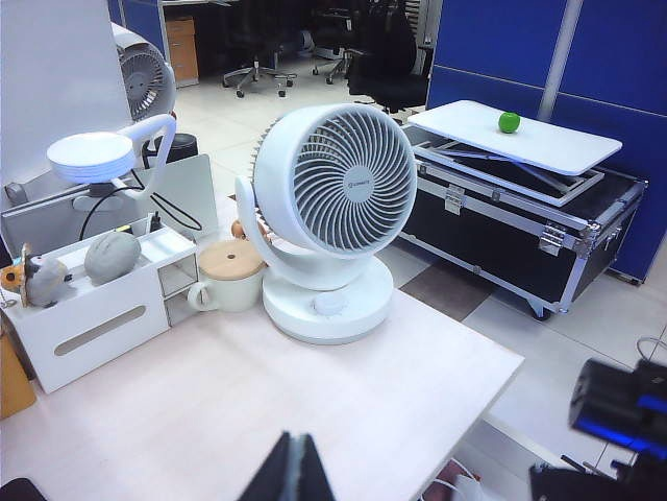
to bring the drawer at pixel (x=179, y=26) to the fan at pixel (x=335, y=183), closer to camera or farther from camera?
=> closer
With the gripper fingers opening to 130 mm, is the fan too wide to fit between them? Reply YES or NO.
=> YES
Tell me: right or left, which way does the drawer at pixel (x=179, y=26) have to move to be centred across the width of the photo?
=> right
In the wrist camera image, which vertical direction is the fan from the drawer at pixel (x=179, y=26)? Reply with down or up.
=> down
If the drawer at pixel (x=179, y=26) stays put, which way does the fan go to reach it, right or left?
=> left
